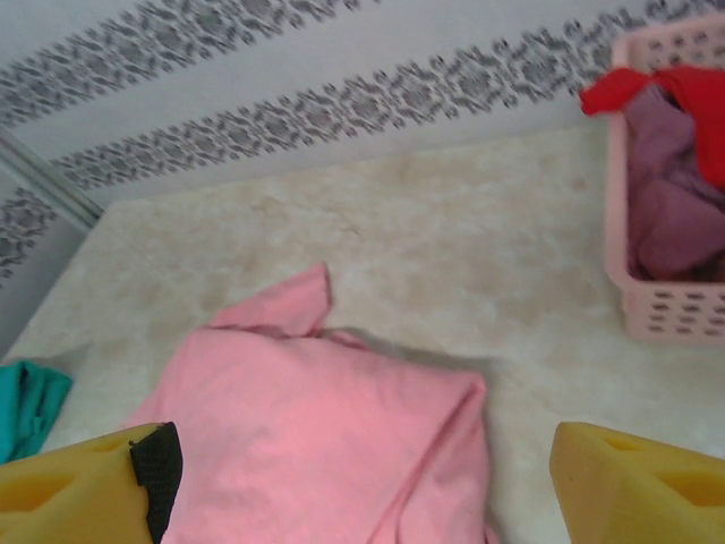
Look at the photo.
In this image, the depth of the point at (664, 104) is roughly 268mm.
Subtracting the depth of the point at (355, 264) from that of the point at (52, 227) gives 290mm.
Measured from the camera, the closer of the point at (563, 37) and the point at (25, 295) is the point at (563, 37).
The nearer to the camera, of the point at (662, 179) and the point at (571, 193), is the point at (662, 179).
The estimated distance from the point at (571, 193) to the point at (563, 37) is 133mm.
